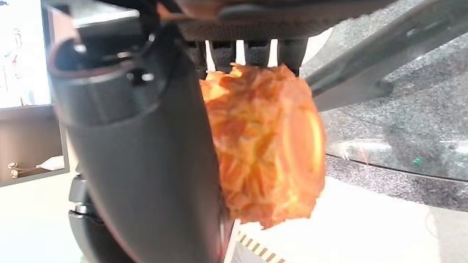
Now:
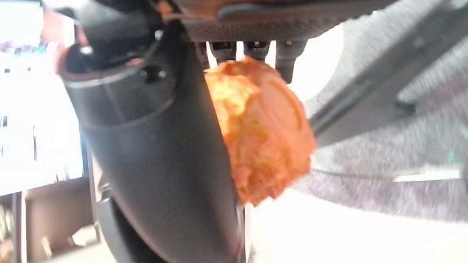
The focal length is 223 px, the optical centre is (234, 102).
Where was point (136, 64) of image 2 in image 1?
moved
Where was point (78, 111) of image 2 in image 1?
on the gripper
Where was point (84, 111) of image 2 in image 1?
on the gripper
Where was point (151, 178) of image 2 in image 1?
on the gripper
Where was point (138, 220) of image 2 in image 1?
on the gripper
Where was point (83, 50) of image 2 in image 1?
on the gripper
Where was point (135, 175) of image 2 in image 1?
on the gripper
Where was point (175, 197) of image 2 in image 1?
on the gripper
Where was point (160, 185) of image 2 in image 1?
on the gripper
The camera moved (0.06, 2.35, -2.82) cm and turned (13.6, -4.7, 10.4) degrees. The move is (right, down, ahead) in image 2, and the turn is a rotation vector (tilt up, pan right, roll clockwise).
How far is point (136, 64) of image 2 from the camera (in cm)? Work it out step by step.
In image 1: it moved, so can't triangulate
Depth: about 4.7 cm
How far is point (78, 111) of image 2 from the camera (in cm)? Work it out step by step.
In image 1: it moves with the camera, so can't triangulate
Depth: about 5.2 cm
